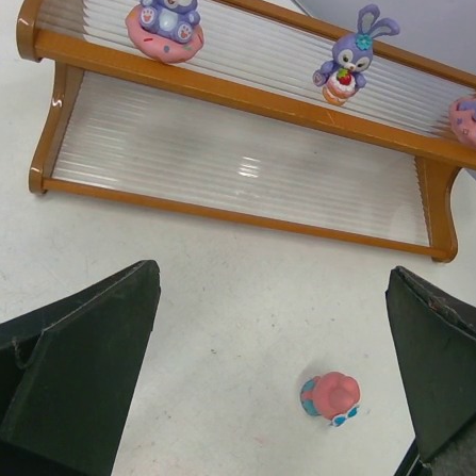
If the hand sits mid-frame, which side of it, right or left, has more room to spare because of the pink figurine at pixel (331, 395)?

left

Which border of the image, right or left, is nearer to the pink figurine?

right

